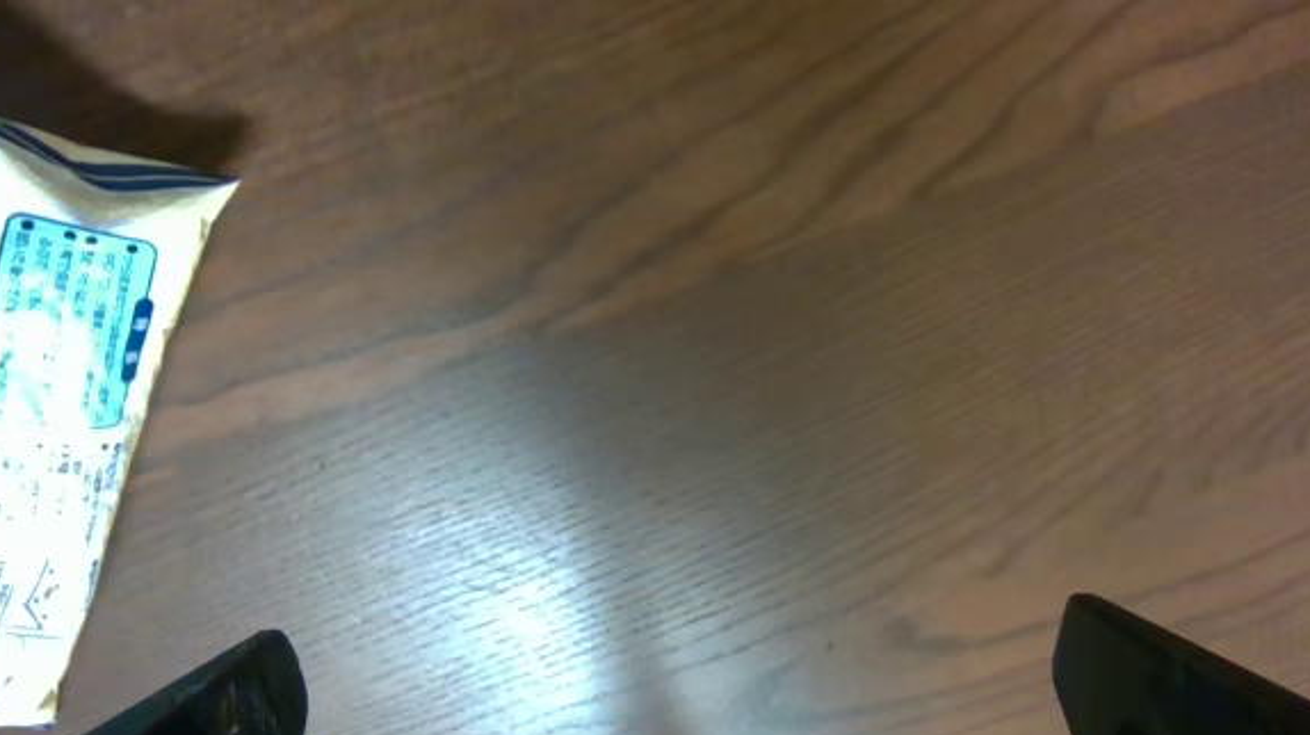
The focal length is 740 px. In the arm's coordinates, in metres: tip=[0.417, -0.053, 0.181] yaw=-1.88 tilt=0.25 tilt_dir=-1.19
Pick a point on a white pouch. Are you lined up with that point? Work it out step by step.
White pouch: at (74, 224)
Spot straight below the gripper: (563, 368)
Error right in the image ≈ -0.131 m
Error up in the image ≈ 0.054 m
Image right, in the arm's axes = (cos(yaw), sin(yaw)) = (cos(-1.88), sin(-1.88)) = (-0.304, -0.953)
Image up, in the arm's axes = (-sin(yaw), cos(yaw)) = (0.953, -0.304)
Move = error right × image right + error up × image up = -0.131 × (-0.304, -0.953) + 0.054 × (0.953, -0.304) = (0.091, 0.108) m
New position = tip + move = (0.417, -0.053) + (0.091, 0.108) = (0.508, 0.055) m
Distance to move = √(0.091² + 0.108²) = 0.141 m
Lined up (within 0.02 m)? 0.141 ≥ 0.02, so no
